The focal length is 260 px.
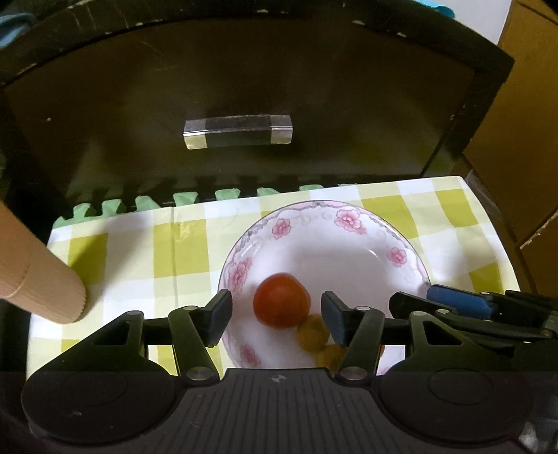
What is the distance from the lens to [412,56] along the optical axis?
15.6cm

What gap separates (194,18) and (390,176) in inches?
10.40

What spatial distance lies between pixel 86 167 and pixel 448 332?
0.309 metres

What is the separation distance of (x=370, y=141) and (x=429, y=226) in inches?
4.74

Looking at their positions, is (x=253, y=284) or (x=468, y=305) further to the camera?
(x=253, y=284)

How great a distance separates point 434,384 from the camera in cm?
4.9

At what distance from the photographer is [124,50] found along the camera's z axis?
0.419 ft

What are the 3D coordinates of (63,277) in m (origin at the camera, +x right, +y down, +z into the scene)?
(-0.180, 0.036, 0.162)

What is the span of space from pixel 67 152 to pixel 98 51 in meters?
0.115

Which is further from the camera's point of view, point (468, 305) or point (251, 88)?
point (251, 88)

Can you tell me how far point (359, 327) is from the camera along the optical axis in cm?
8.7

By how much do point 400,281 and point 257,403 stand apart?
0.679 feet

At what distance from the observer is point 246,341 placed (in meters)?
0.185

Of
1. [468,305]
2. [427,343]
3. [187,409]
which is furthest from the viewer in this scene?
[468,305]

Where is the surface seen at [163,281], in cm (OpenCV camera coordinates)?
(-10.4, 4.2, 22.0)

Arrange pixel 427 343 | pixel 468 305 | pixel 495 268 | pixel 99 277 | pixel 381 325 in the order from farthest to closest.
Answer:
pixel 495 268, pixel 99 277, pixel 468 305, pixel 381 325, pixel 427 343

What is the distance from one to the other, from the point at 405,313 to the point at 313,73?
0.613ft

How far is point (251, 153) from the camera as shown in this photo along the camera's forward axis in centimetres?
23.9

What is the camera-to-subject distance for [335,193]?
0.278 meters

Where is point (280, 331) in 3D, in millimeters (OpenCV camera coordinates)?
(2, 74, 193)

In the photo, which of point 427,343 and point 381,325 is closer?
point 427,343

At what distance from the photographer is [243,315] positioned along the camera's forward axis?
7.73 inches

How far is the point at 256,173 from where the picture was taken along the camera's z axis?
10.29 inches
